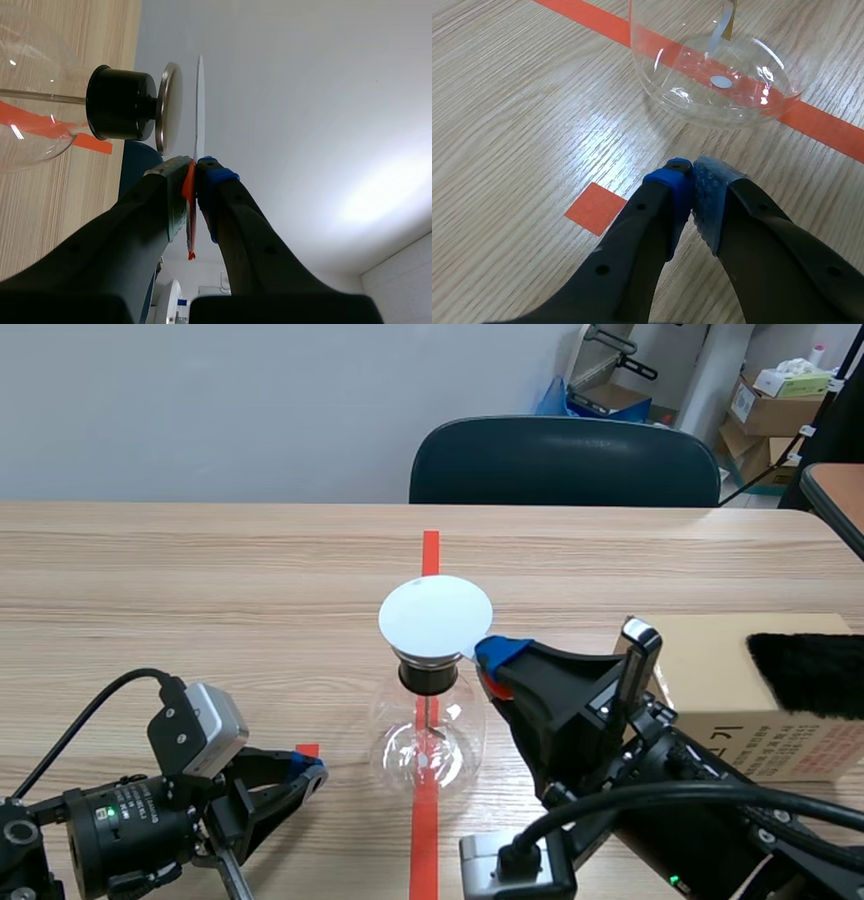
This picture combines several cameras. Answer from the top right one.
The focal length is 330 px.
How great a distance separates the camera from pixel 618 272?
66mm

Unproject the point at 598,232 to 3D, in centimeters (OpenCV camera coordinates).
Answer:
(-2.1, 3.0, 13.9)

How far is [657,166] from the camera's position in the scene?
15.4 centimetres

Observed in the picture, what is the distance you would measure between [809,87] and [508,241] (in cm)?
16.9

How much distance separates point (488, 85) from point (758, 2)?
180 millimetres

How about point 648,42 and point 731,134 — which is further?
point 648,42

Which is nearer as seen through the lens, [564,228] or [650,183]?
[650,183]

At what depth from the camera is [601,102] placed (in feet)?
0.581

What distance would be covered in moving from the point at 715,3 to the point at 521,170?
16.4cm

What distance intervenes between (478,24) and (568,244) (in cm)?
17.0

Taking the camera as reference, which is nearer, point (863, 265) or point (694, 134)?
point (863, 265)

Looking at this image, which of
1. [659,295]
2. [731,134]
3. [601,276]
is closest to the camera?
[601,276]

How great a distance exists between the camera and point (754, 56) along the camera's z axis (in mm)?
186

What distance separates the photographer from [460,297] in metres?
0.130

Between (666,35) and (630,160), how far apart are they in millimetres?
92

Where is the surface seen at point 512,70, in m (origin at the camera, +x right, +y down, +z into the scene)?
(-0.080, -0.054, 0.194)

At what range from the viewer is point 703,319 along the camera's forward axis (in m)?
0.118

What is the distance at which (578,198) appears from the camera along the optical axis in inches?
5.83

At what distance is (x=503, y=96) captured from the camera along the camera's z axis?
184 millimetres

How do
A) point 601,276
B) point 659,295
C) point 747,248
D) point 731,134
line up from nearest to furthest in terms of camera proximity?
point 601,276 < point 747,248 < point 659,295 < point 731,134

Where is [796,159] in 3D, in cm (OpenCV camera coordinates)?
(7.1, -0.1, 15.1)

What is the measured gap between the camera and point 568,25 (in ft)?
0.700

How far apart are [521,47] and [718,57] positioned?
4.77 inches
